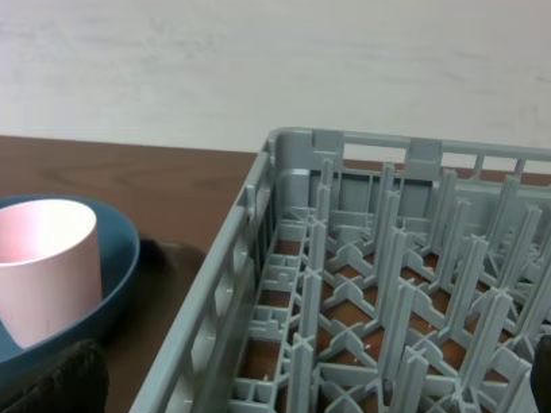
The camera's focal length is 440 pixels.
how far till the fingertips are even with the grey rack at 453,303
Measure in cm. 19.5 cm
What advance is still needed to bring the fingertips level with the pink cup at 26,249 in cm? 18.5 cm
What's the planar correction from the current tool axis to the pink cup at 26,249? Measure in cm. Left 19.3 cm; down 7.2 cm
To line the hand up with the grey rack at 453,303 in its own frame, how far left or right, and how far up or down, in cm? Right 10.4 cm; down 12.1 cm
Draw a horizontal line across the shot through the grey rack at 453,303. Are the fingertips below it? Yes
